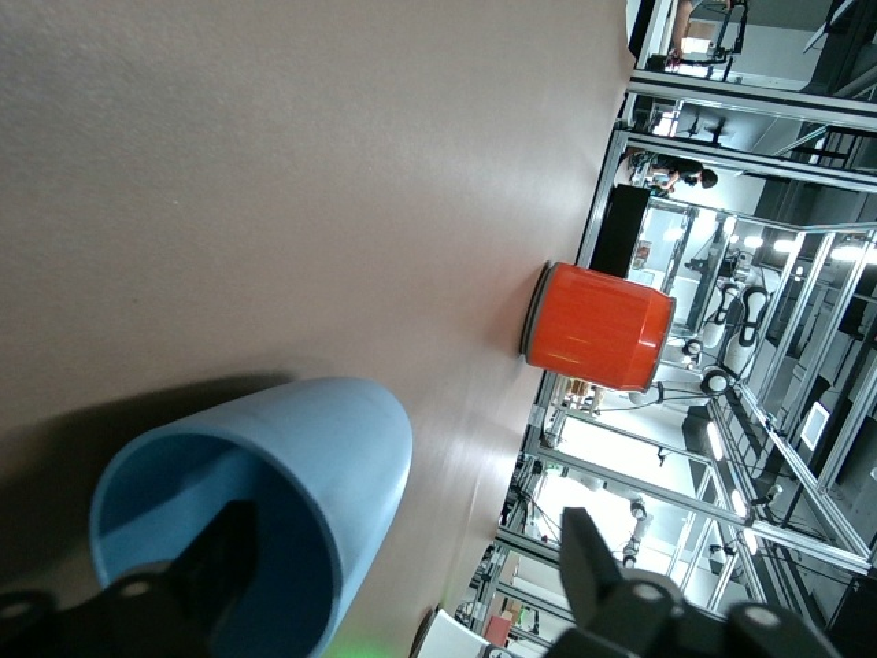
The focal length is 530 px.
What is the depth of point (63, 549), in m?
0.146
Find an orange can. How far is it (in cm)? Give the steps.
Pixel: (598, 328)
Edges: (581, 377), (612, 276)
Apparent size = sqrt((612 - 581)^2 + (377 - 276)^2) = 106 px
Actual size ≈ 16.5 cm
Depth = focal length * actual size / apparent size = 530 * 16.5 / 106 = 82.5 cm
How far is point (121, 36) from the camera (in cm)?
12.1
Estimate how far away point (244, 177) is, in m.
0.172
